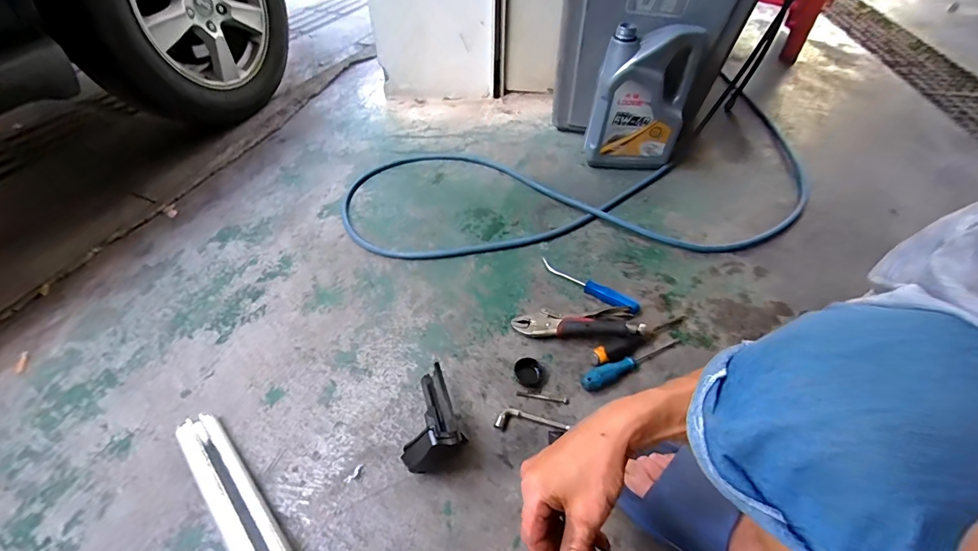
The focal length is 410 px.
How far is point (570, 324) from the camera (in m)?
0.700
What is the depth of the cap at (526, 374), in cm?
66.4
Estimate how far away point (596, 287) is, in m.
0.771
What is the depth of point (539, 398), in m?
0.643
